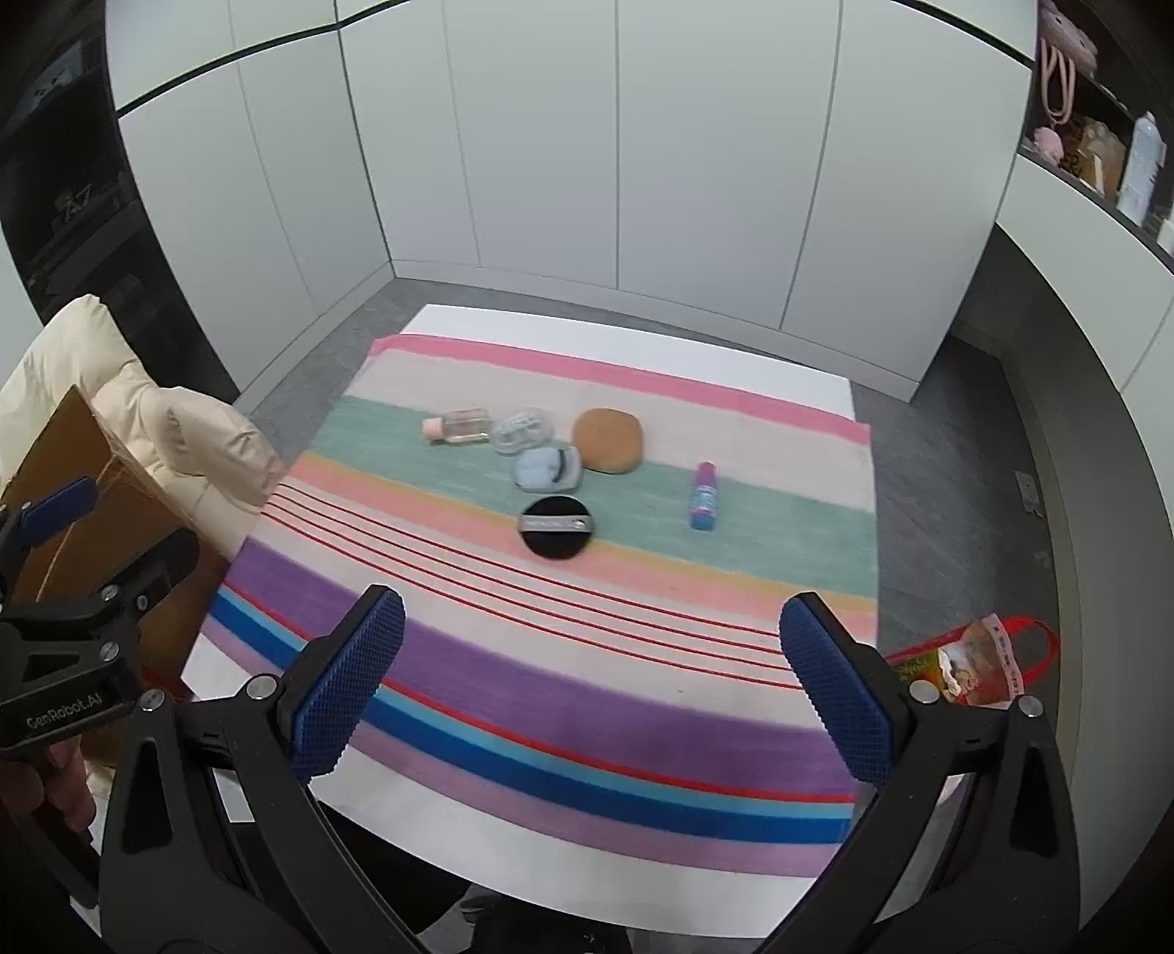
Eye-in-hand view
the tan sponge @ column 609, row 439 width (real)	6.2 cm
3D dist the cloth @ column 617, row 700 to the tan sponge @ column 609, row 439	21.3 cm
